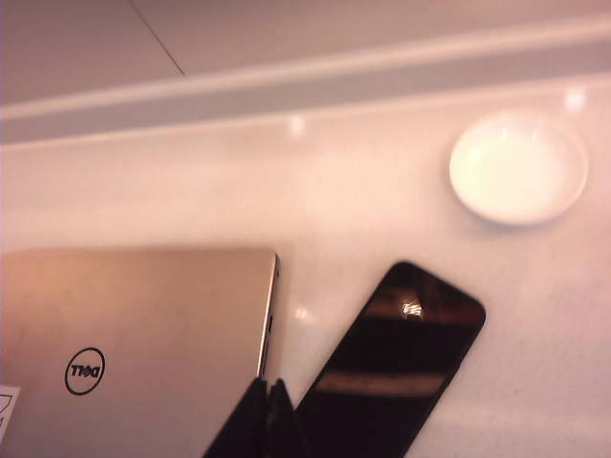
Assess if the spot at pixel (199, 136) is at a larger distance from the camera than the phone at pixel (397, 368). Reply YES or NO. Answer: YES
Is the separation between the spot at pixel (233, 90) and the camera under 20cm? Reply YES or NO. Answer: NO
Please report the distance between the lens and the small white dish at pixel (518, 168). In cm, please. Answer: 36.9
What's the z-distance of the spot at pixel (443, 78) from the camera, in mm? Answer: 409
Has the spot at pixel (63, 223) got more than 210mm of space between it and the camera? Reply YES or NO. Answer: YES
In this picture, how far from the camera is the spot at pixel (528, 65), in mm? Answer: 385
